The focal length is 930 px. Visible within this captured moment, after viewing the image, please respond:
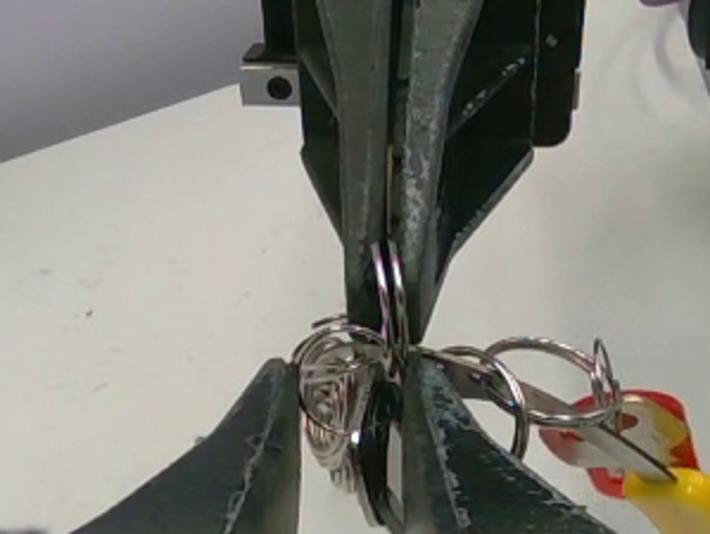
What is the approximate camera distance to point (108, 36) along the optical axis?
81.9 centimetres

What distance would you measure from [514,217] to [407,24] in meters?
0.41

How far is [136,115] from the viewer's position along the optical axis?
34.84 inches

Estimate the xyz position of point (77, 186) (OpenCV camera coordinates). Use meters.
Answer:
(-0.233, -0.068, 0.783)

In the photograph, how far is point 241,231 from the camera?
2.167 feet

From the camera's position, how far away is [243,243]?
25.58 inches

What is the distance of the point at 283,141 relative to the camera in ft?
2.32

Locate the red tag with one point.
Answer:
(639, 418)

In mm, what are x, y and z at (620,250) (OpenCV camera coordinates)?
(148, -9, 516)

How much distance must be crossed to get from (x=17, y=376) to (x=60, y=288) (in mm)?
78

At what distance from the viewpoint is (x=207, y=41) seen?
0.82 meters

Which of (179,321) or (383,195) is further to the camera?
(179,321)

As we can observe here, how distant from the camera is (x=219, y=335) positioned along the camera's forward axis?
0.60 m

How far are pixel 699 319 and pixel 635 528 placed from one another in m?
0.12

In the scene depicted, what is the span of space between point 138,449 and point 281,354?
4.10 inches

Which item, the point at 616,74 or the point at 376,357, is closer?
the point at 376,357

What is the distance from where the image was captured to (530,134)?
20.6cm

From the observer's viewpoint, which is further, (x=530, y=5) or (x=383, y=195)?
(x=530, y=5)
